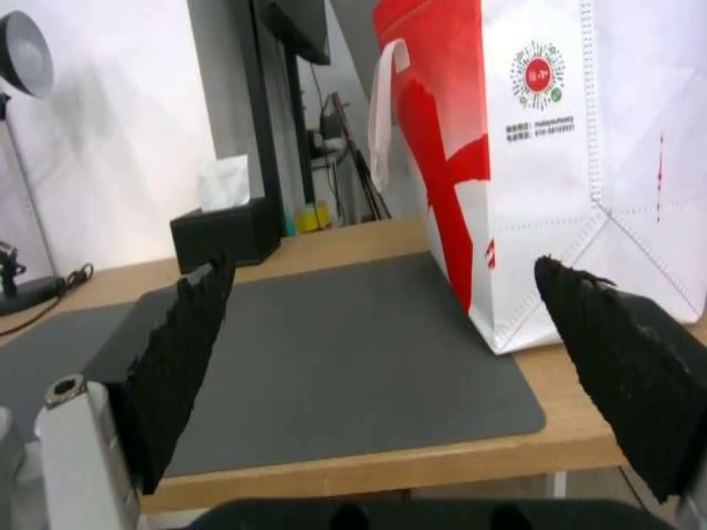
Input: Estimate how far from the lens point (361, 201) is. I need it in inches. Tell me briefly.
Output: 132.5 inches, roughly.
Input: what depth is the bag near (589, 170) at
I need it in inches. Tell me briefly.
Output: That's 12.6 inches.
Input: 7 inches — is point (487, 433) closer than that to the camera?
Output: nope
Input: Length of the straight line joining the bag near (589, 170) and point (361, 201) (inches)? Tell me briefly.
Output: I'd say 121.0 inches.
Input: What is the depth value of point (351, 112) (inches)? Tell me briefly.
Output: Somewhere near 117.2 inches.
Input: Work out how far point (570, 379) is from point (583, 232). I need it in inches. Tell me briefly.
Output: Close to 4.0 inches.
